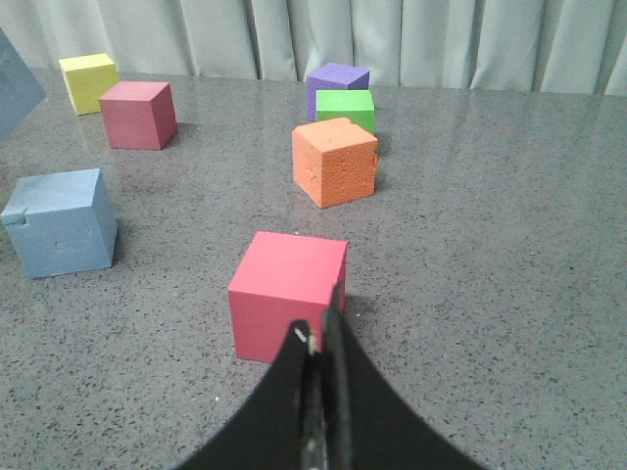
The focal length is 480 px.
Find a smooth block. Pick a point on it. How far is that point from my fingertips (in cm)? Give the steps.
Where the fingertips would meet: at (322, 355), depth ≈ 11.7 cm
Smooth block: at (57, 215), depth ≈ 35.5 cm
Ahead = object depth − fingertip depth = 35.5 − 11.7 = 23.8 cm
Right of the fingertips ≈ -18.8 cm
Down from the fingertips ≈ -3.8 cm
Straight-line distance = √(ahead² + right² + down²) = √(23.8² + (-18.8)² + (-3.8)²) = 30.6 cm
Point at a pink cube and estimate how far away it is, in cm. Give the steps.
Pixel: (138, 108)
Edge pixels: (103, 115), (174, 115)
Span in pixels = 174 − 103 = 71 px
Physical span ≈ 8.2 cm
Distance = focal length × physical span ÷ span in pixels = 480 × 8.2 ÷ 71 = 55.4 cm
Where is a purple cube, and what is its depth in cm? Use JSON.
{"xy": [334, 75], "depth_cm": 59.9}
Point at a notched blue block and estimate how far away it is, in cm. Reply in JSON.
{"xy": [23, 92], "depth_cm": 36.9}
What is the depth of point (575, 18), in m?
0.66
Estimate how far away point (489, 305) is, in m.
0.35
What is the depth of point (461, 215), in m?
0.45
